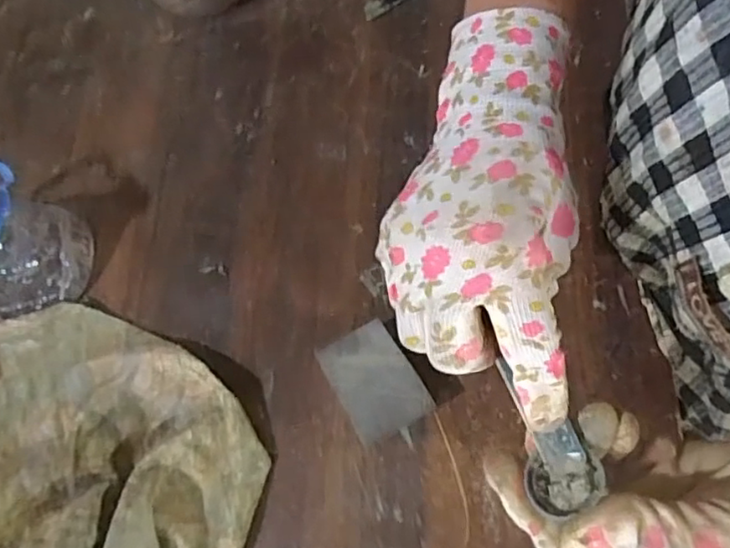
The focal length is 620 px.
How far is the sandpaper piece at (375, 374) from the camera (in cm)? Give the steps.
Opposite edges: (347, 334), (403, 432)
Actual size ≈ 7.3 cm
Size in pixels = √((403 - 347)² + (432 - 334)²) = 113 px
Distance = focal length · actual size / size in pixels = 620 · 7.3 / 113 = 40.1 cm
